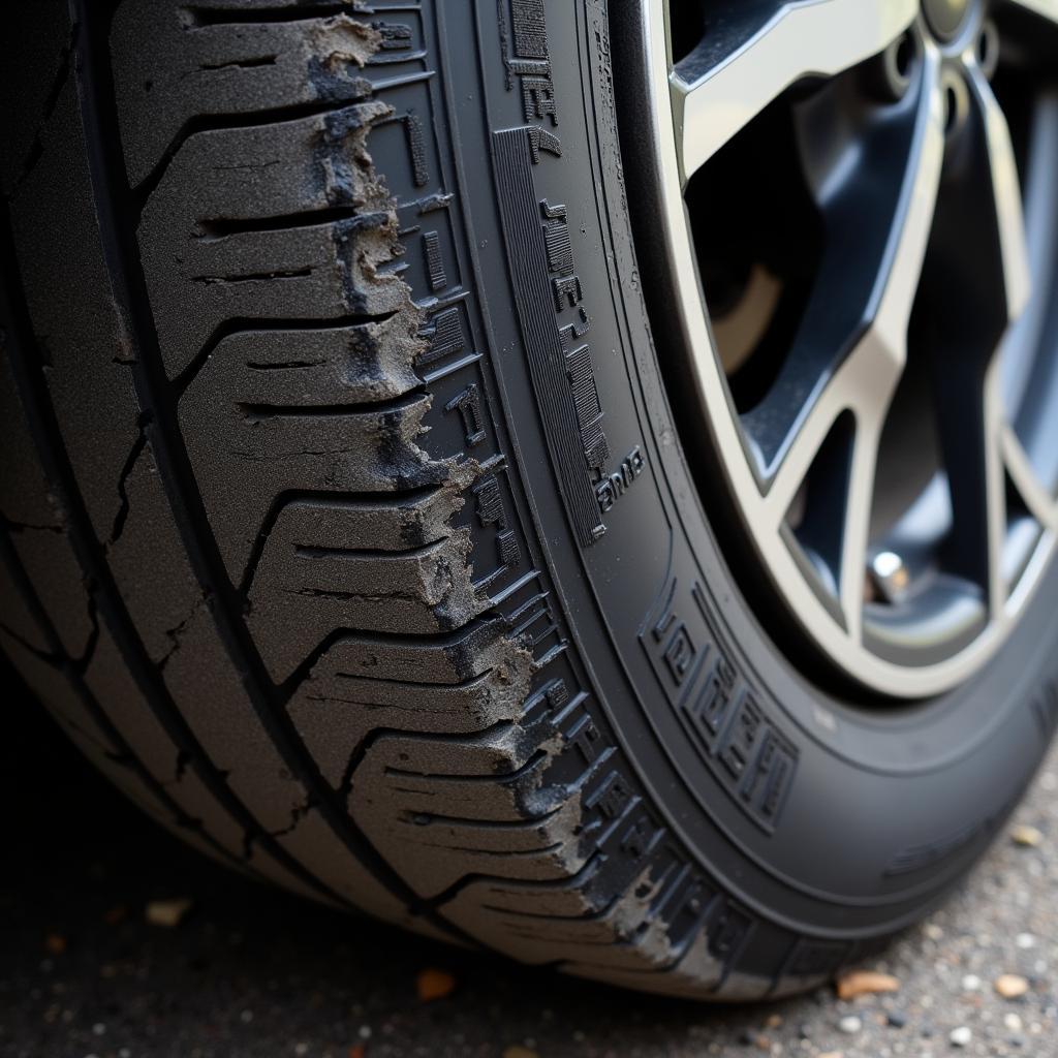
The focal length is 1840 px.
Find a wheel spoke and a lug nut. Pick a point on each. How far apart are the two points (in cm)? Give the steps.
Wheel spoke: pixel (872, 364), depth ≈ 60.3 cm
Lug nut: pixel (893, 69), depth ≈ 60.6 cm
Offset across the image ≈ 9.8 cm
Depth offset = 60.6 − 60.3 = 0.3 cm
Straight-line distance = √(offset across the image² + depth offset²) = √(9.8² + 0.3²) = 9.8 cm
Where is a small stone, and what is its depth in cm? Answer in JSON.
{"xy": [866, 984], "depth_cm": 63.2}
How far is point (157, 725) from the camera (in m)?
0.51
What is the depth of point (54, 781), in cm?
68.2
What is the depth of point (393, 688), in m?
0.47
